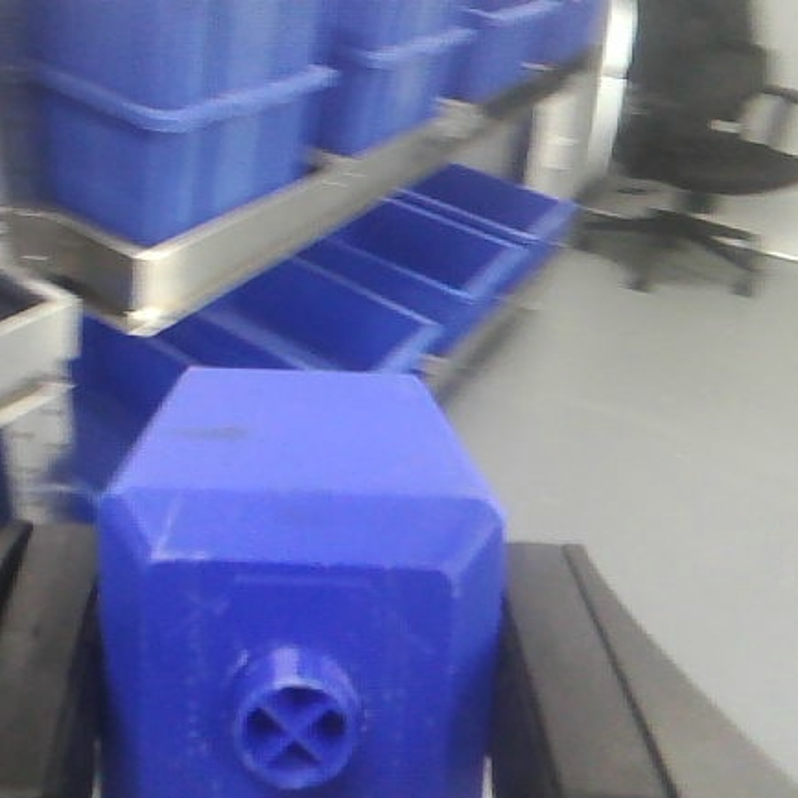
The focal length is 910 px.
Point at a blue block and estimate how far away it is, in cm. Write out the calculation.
Pixel: (303, 524)
Edge pixels: (102, 601), (498, 616)
Apparent size = sqrt((498 - 102)^2 + (616 - 601)^2) = 396 px
Actual size: about 4.2 cm
Distance from the camera = focal length * actual size / apparent size = 910 * 4.2 / 396 = 9.7 cm
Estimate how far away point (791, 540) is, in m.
2.070
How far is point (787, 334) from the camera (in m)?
2.940
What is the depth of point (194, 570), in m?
0.091
